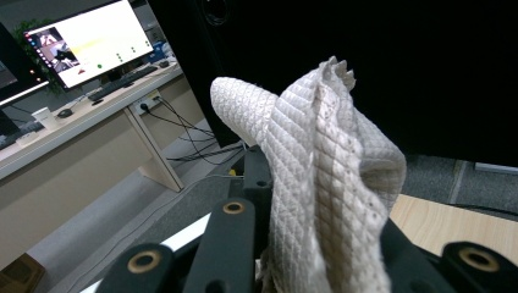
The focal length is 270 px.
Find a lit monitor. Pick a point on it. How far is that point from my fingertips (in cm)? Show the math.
Where the fingertips would meet: pixel (281, 164), depth ~ 11.4 cm
Lit monitor: pixel (86, 39), depth ~ 159.8 cm
Ahead = object depth - fingertip depth = 159.8 - 11.4 = 148.4 cm
Right of the fingertips ~ -105.8 cm
Down from the fingertips ~ -66.0 cm
Distance = sqrt(ahead**2 + right**2 + down**2) = sqrt(148.4**2 + (-105.8)**2 + (-66.0)**2) = 193.8 cm
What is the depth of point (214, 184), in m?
1.78
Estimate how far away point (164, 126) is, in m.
1.69
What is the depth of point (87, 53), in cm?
162.3
